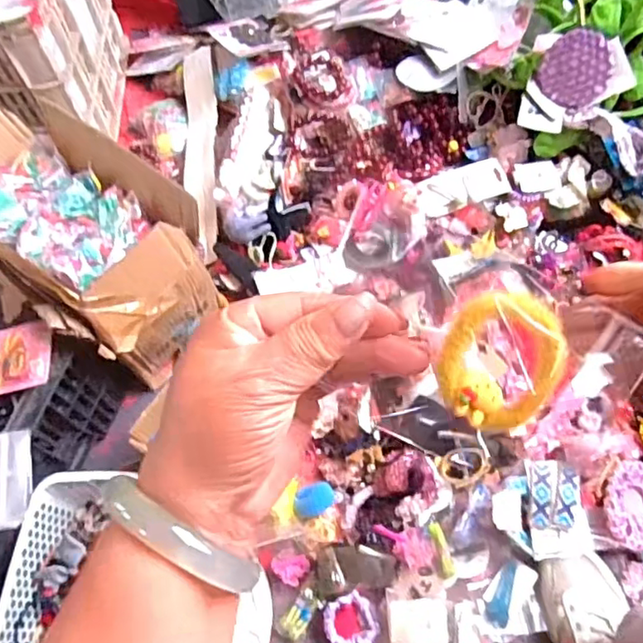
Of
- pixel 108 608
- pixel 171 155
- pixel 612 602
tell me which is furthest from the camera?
pixel 171 155

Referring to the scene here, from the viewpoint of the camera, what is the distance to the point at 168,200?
71.3cm

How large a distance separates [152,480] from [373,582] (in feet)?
1.79

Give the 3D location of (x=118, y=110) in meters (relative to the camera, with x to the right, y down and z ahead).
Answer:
(-0.374, -0.389, 1.105)

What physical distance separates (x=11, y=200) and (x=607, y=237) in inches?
32.64

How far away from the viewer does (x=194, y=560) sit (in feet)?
0.77

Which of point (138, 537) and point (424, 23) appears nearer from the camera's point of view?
point (138, 537)

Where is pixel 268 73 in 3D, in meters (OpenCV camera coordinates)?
(-0.090, -0.417, 1.000)

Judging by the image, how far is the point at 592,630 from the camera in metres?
0.65

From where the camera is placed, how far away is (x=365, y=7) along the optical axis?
0.99m

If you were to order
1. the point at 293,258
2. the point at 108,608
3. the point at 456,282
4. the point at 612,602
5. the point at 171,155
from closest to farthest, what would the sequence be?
the point at 108,608, the point at 612,602, the point at 456,282, the point at 293,258, the point at 171,155

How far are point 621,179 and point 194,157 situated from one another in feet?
2.23

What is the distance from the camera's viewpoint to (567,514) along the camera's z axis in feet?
2.29

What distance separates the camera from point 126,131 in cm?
109.5

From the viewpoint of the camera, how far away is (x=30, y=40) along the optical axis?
0.82 m

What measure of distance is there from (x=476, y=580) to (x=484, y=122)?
0.67m

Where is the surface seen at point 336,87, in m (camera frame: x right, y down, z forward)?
(0.022, -0.360, 0.915)

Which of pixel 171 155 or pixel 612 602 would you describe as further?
pixel 171 155

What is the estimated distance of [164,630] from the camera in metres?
0.23

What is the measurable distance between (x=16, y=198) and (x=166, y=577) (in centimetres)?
66.5

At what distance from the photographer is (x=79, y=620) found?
0.751 ft

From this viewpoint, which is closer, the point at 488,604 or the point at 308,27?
the point at 488,604

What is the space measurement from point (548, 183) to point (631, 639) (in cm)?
60.6
